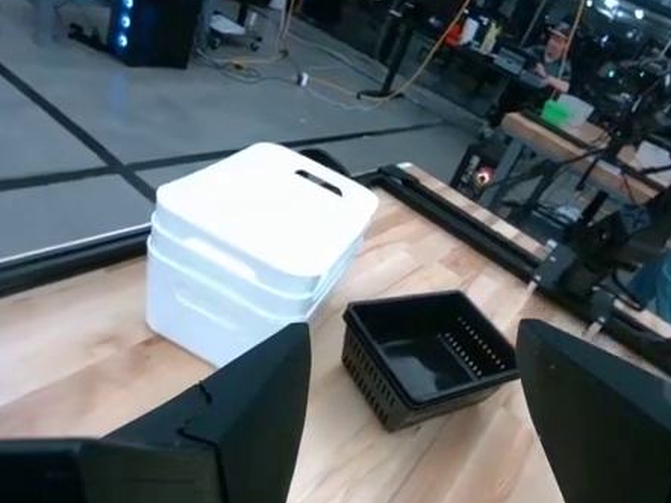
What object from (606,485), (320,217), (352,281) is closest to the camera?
(606,485)

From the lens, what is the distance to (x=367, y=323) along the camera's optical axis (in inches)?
18.39

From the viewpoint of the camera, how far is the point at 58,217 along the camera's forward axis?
1.916 metres

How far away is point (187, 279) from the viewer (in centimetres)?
38.5

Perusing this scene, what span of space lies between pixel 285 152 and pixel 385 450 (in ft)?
1.025

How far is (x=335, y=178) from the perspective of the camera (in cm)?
52.1

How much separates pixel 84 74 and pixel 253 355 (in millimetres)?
3424

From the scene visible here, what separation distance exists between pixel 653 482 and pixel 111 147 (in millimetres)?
2664

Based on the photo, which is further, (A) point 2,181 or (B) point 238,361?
(A) point 2,181

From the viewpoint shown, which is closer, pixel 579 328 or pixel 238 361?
pixel 238 361

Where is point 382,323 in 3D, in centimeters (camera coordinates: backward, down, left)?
(-48.0, 7.1, -4.7)

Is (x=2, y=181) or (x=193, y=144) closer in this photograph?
(x=2, y=181)

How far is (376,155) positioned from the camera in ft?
11.061

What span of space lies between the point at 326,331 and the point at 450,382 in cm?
13.6

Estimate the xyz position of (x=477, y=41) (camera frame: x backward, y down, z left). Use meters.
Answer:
(-3.525, -1.533, -1.043)

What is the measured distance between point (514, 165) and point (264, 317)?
1988 mm

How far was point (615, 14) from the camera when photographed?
3.550 meters

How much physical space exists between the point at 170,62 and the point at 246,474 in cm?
379.1

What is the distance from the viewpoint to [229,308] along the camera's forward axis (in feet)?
1.250

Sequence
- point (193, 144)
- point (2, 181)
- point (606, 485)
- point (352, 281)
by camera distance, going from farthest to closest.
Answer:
1. point (193, 144)
2. point (2, 181)
3. point (352, 281)
4. point (606, 485)

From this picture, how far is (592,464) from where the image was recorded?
7.3 cm

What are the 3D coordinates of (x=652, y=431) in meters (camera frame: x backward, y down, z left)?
(-0.059, 0.023, -0.041)

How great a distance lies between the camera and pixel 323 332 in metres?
0.501
